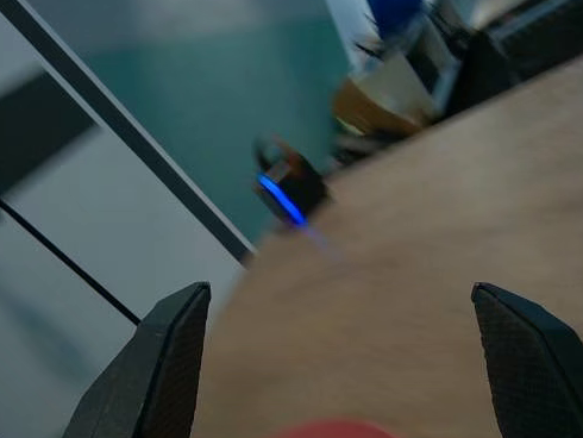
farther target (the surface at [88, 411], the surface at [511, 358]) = the surface at [511, 358]
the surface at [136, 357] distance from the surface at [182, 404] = 0.5 inches
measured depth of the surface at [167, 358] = 3.0 inches
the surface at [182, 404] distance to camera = 3.2 inches
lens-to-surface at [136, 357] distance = 3.0 inches
